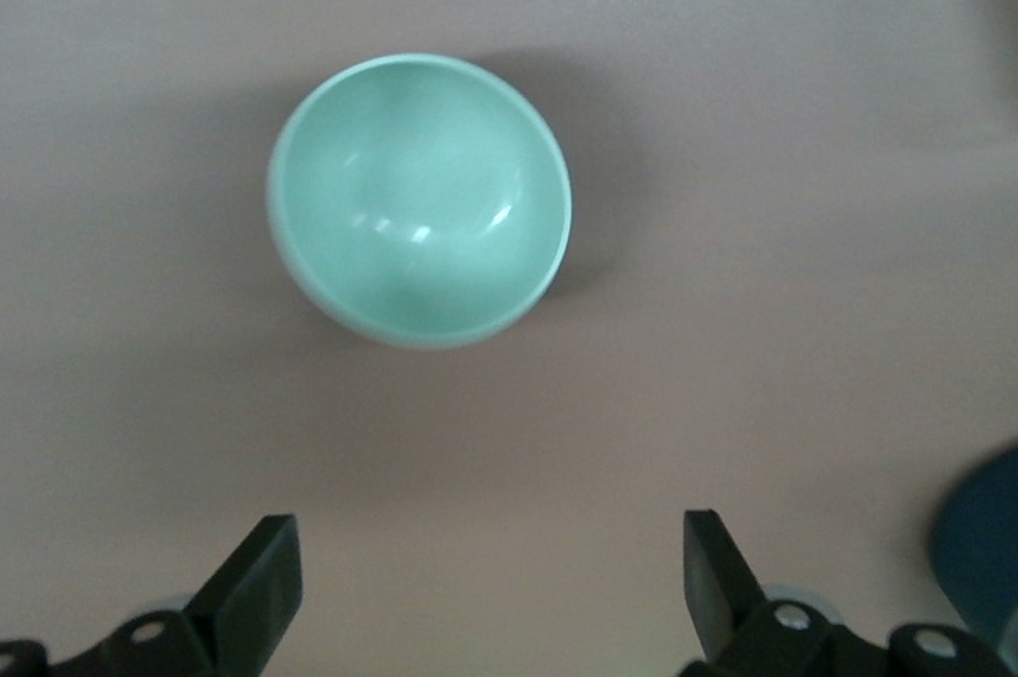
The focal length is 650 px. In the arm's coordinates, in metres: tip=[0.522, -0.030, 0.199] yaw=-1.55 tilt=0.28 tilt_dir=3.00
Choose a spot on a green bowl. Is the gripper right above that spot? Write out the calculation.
Green bowl: at (418, 182)
Spot straight below the gripper: (524, 286)
Gap right in the picture ≈ -0.054 m
Gap up in the picture ≈ 0.039 m
Picture right, in the arm's axes = (cos(yaw), sin(yaw)) = (cos(-1.55), sin(-1.55)) = (0.021, -1.000)
Picture up, in the arm's axes = (-sin(yaw), cos(yaw)) = (1.000, 0.021)
Move = gap right · picture right + gap up · picture up = -0.054 · (0.021, -1.000) + 0.039 · (1.000, 0.021) = (0.038, 0.055) m
Goal = tip + move = (0.522, -0.030) + (0.038, 0.055) = (0.560, 0.025) m
Distance to move = √(0.038² + 0.055²) = 0.067 m
Lined up (within 0.02 m)? 0.067 ≥ 0.02, so no
